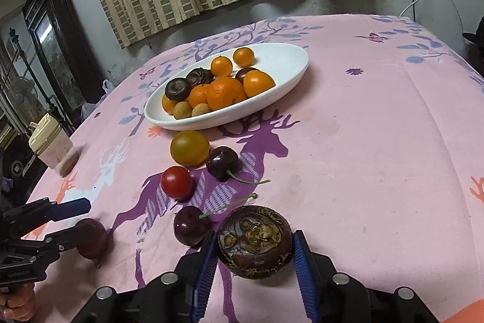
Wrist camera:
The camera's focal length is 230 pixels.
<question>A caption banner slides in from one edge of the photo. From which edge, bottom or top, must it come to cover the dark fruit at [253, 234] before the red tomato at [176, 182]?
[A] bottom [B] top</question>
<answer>A</answer>
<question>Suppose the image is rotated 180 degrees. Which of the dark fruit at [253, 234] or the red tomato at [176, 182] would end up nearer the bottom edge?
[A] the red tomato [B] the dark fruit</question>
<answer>A</answer>
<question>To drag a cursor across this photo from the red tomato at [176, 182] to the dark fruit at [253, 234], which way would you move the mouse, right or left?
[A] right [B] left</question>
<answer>A</answer>
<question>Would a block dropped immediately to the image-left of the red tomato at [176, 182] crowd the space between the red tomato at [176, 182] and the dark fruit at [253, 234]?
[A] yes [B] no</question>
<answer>B</answer>
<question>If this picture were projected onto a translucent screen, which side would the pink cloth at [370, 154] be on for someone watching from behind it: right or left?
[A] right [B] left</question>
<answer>B</answer>
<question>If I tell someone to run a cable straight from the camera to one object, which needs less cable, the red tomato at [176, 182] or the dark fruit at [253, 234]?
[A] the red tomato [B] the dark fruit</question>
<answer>B</answer>
